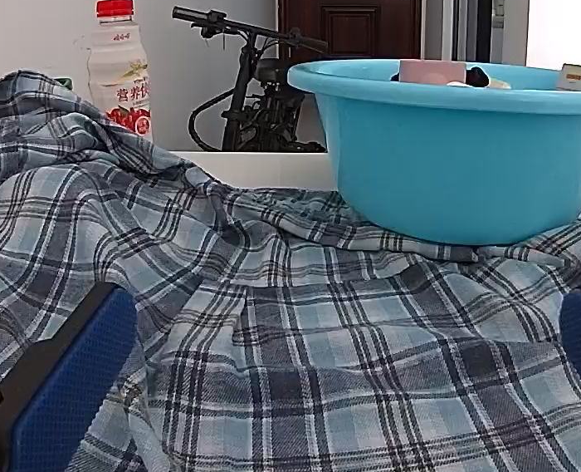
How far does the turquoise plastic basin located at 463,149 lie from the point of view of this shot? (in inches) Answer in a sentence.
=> It's about 11.9 inches away.
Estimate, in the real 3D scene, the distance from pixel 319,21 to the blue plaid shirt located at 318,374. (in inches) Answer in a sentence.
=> The distance is about 164.7 inches.
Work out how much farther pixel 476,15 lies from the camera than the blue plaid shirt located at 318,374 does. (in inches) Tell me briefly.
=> Just about 82.2 inches.
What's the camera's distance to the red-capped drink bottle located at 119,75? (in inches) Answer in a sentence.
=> I'd estimate 18.6 inches.
